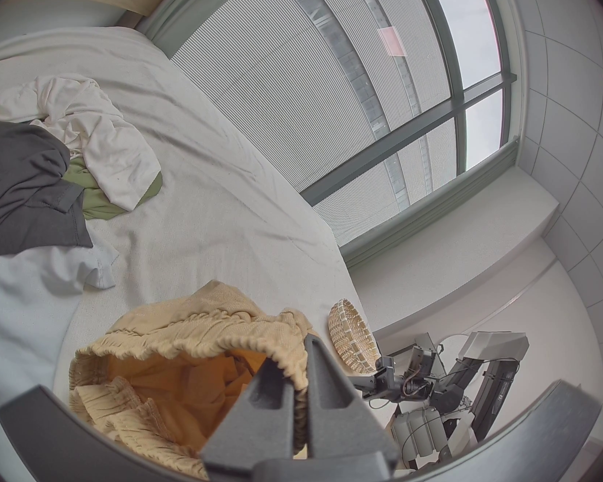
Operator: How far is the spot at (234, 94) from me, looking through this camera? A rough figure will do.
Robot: roughly 0.87 m
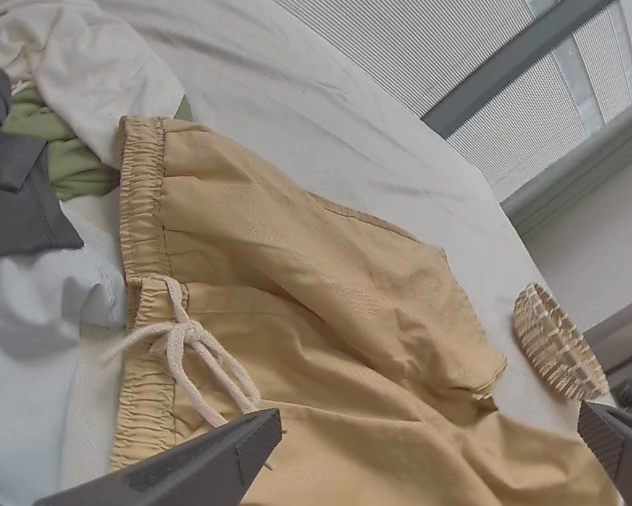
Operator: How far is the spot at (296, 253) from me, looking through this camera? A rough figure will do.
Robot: roughly 0.22 m
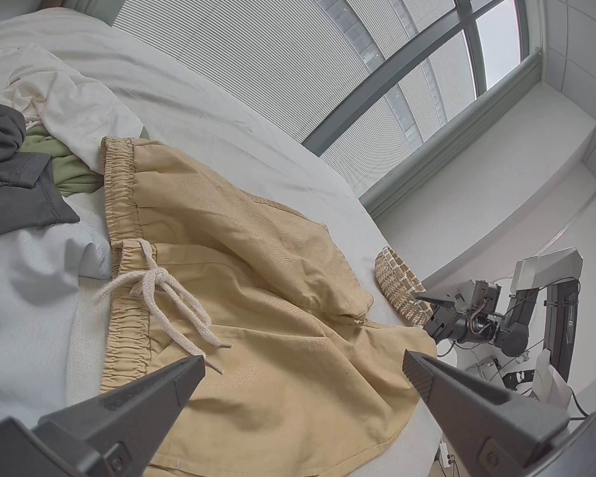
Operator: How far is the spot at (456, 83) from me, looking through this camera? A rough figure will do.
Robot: roughly 1.21 m
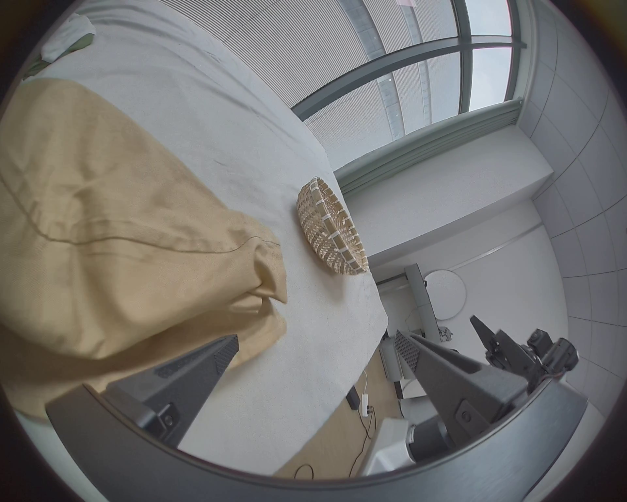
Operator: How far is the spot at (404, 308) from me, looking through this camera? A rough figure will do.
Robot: roughly 2.00 m
